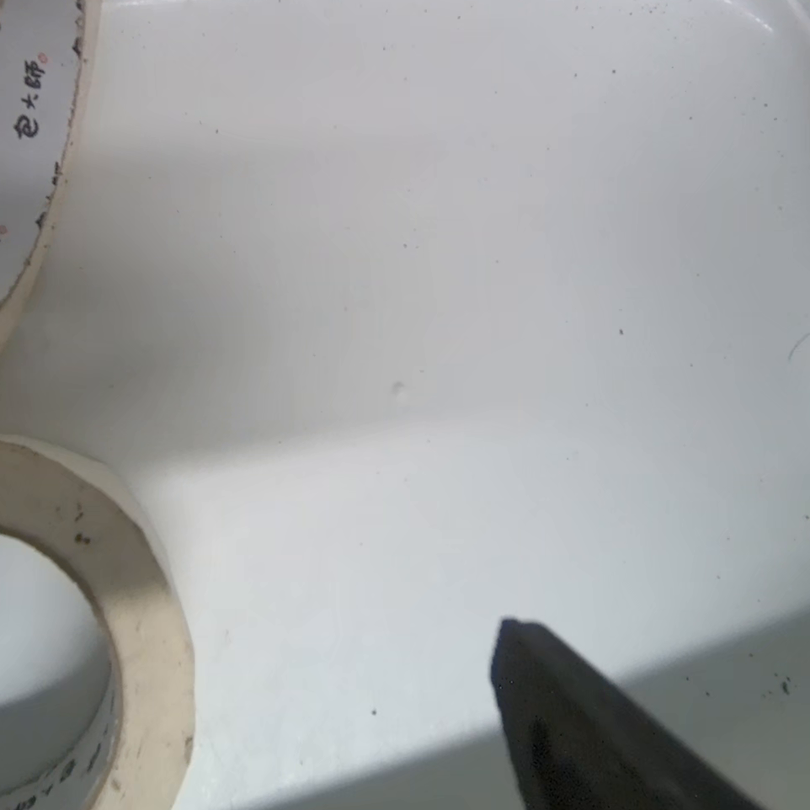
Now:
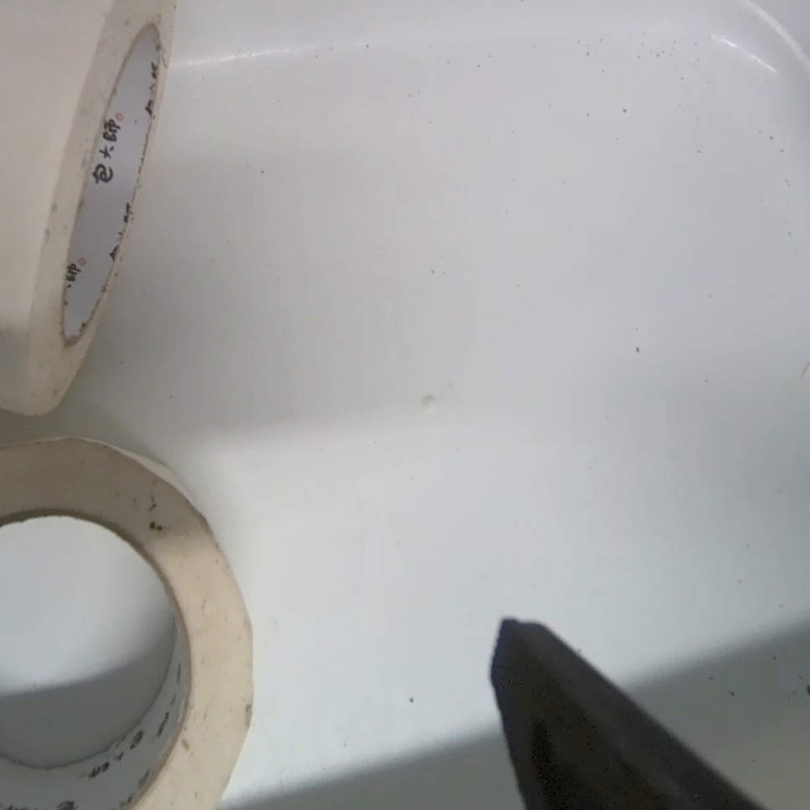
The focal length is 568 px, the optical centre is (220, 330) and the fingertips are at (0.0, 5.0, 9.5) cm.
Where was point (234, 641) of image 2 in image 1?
[174, 668]
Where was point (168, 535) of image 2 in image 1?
[98, 548]
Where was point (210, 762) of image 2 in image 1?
[145, 803]
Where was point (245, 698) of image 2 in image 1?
[185, 730]
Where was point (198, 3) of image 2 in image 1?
out of view
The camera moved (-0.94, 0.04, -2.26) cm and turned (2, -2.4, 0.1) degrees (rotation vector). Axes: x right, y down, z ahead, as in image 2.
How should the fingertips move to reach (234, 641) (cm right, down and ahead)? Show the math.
Match in image 1: (174, 668)
Lens distortion: small
With the camera's turn undone = (174, 668) rotated by (-2, 2.4, -0.1) degrees = (198, 695)
Parallax in y = 695 - 641 = 54 px
Pixels from centre = 695 - 330 = 365 px
Depth = (focal length * move down - pixels from centre * move ahead) / parallax = (568 * 0.04 - 365 * (-2.26)) / 54 = (22.72 - (-824.9)) / 54 = 847.62 / 54 = 15.7 cm
Right of the camera ≈ 0.4 cm
Down from the camera ≈ 8.1 cm
Offset = (right, down, depth) - fingertips = (0.4, 8.1, 15.7) - (0.0, 5.0, 9.5) = (0.4, 3.1, 6.2) cm
Would closing now pinch that exact spot? no
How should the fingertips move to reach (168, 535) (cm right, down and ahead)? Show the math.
Match in image 1: (98, 548)
Lens distortion: small
With the camera's turn undone = (98, 548) rotated by (-2, 2.4, -0.1) degrees = (122, 569)
Parallax in x = 122 - 168 = -46 px
Pixels from centre = 122 - 220 = -98 px
Depth = (focal length * move right - pixels from centre * move ahead) / parallax = (568 * (-0.94) - (-98) * (-2.26)) / (-46) = (-533.92 - 221.48) / (-46) = -755.4 / (-46) = 16.4 cm
Right of the camera ≈ -1.5 cm
Down from the camera ≈ 5.5 cm
Offset = (right, down, depth) - fingertips = (-1.5, 5.5, 16.4) - (0.0, 5.0, 9.5) = (-1.5, 0.5, 6.9) cm
Would closing now pinch that exact spot? no
